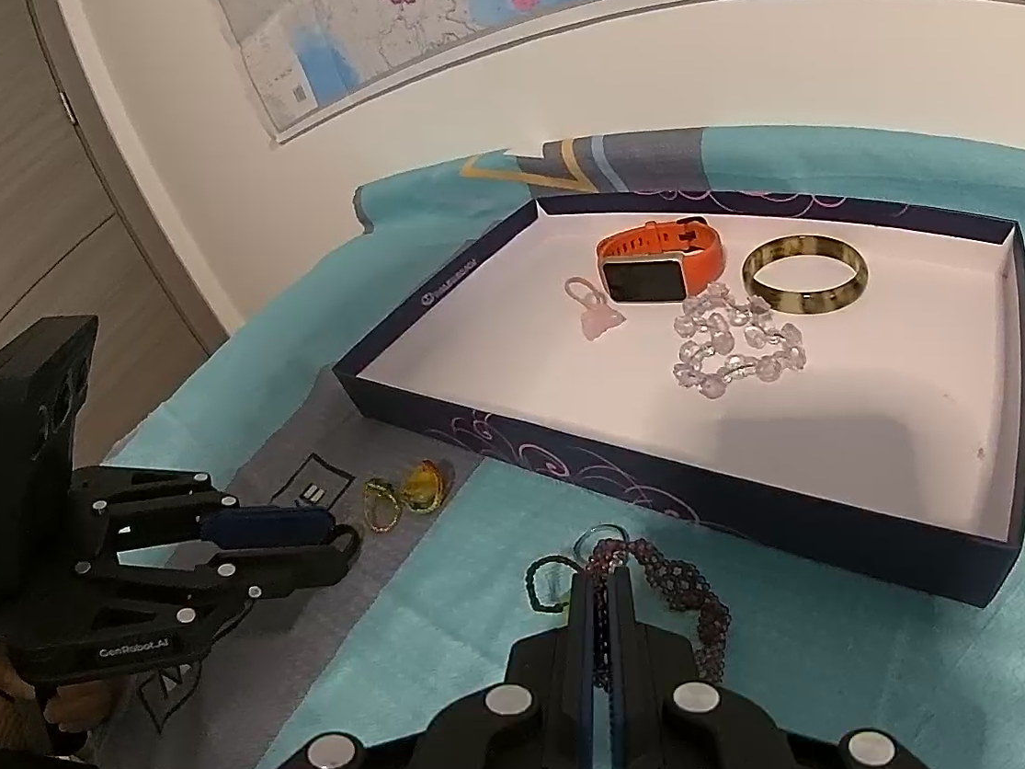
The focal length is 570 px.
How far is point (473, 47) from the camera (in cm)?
37.9
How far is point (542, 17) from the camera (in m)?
0.332
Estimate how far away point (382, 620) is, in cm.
19.1
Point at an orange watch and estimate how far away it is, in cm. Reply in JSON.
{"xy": [660, 260], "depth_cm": 25.5}
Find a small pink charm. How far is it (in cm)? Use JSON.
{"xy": [598, 318], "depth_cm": 27.7}
